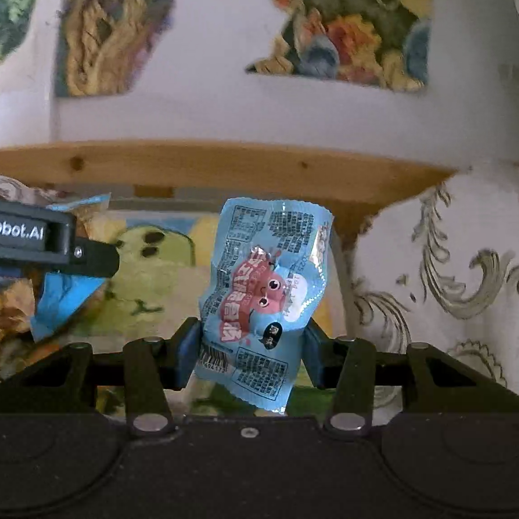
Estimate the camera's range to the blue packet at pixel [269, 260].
13.4 centimetres
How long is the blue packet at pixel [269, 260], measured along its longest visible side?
8.3 centimetres
